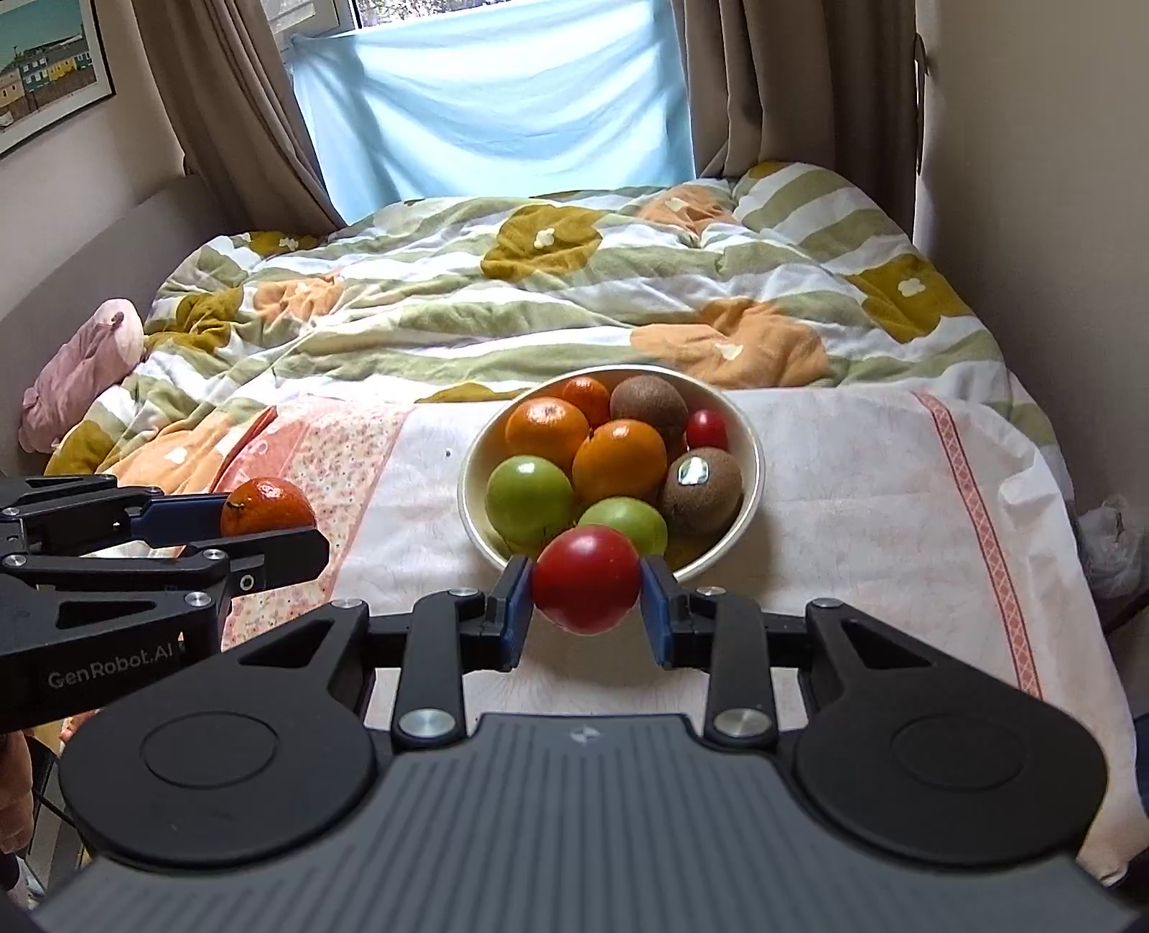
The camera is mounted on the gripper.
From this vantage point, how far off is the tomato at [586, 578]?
approx. 13.1 centimetres
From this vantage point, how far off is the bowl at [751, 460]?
approx. 33.4 centimetres
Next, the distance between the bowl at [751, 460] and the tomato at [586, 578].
approx. 23.1 centimetres
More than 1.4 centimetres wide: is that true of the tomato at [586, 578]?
yes
